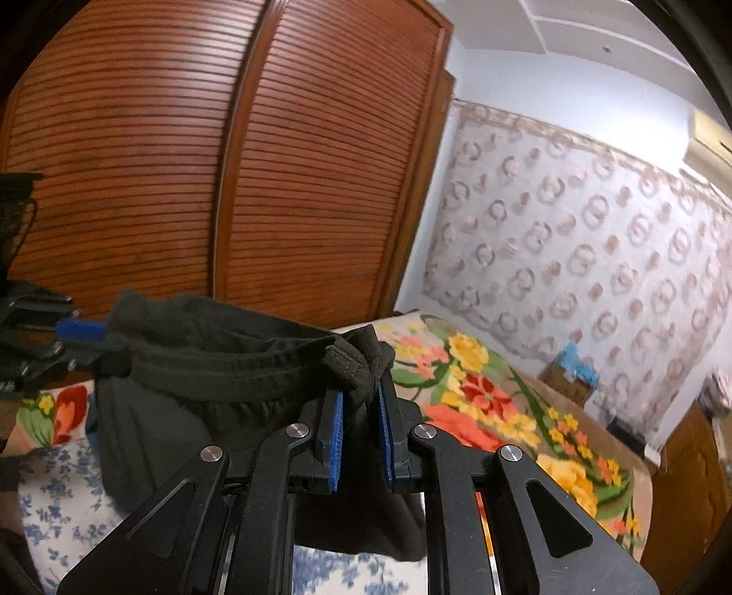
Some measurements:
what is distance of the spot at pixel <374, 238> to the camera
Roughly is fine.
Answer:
1.08m
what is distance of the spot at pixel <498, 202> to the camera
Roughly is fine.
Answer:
1.63m
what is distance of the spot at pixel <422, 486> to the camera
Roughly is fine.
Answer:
0.06m
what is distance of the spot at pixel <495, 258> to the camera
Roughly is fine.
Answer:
1.73m
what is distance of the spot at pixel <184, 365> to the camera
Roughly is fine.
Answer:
0.13m
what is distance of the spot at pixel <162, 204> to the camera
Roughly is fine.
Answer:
0.55m
